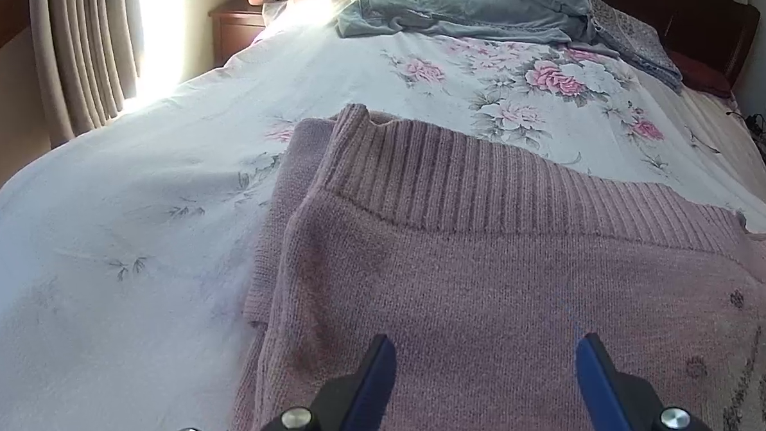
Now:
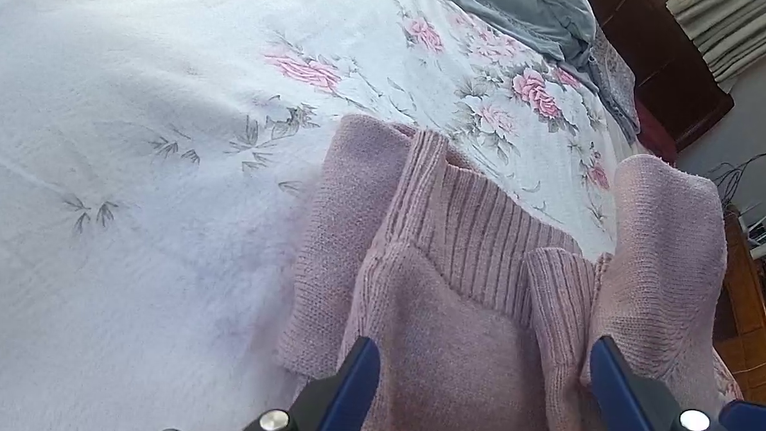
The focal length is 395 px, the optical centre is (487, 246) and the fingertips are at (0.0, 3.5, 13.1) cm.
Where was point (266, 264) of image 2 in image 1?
[247, 258]
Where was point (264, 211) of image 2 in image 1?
[247, 225]
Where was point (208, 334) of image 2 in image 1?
[205, 319]
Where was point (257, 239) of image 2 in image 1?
[241, 244]
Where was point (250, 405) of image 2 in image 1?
[227, 359]
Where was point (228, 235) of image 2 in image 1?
[222, 250]
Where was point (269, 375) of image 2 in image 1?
[245, 335]
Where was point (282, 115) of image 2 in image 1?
[268, 163]
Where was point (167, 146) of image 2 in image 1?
[180, 211]
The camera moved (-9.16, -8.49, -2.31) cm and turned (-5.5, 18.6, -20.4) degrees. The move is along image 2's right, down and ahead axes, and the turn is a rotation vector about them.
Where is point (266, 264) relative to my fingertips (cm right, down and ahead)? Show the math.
Match in image 1: (247, 258)
Lens distortion: too large to triangulate
Depth by eye ~ 18.3 cm
Right of the camera ~ -11.5 cm
Down from the camera ~ 1.0 cm
From the fingertips = (right, down, depth) - fingertips = (-11.5, 1.0, 18.3) - (0.0, 3.5, 13.1) = (-11.5, -2.5, 5.2) cm
Between the fingers? no
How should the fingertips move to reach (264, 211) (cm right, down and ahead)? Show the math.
Match in image 1: (247, 225)
Lens distortion: too large to triangulate
Depth by eye ~ 19.8 cm
Right of the camera ~ -12.6 cm
Down from the camera ~ -2.0 cm
From the fingertips = (right, down, depth) - fingertips = (-12.6, -2.0, 19.8) - (0.0, 3.5, 13.1) = (-12.6, -5.5, 6.7) cm
Between the fingers? no
